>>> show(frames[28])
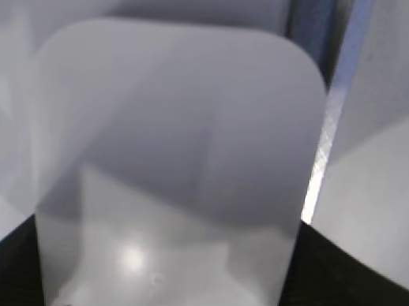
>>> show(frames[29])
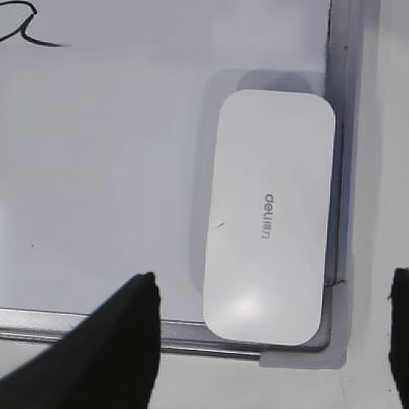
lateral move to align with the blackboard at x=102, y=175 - left 98 mm
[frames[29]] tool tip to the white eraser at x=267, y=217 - 138 mm
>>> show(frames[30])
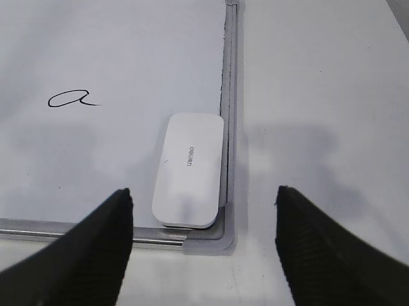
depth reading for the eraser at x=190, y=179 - 304 mm
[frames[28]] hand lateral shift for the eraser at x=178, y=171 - right 4 mm
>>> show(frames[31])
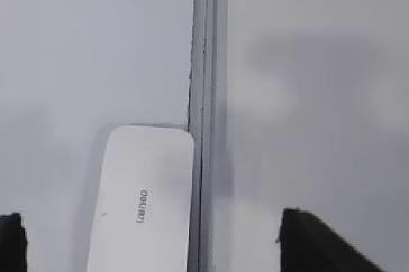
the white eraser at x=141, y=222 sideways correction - left 3 mm
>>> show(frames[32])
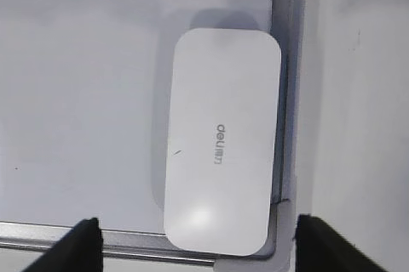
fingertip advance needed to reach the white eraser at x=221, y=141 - 121 mm
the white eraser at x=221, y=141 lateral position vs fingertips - right 17 mm
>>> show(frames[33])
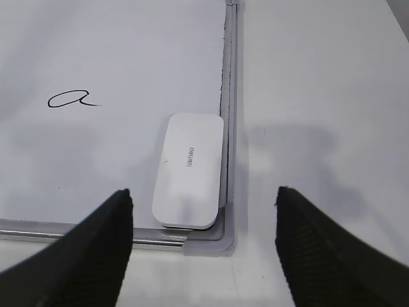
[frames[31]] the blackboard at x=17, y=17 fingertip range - 415 mm
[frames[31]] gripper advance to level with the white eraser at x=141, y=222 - 197 mm
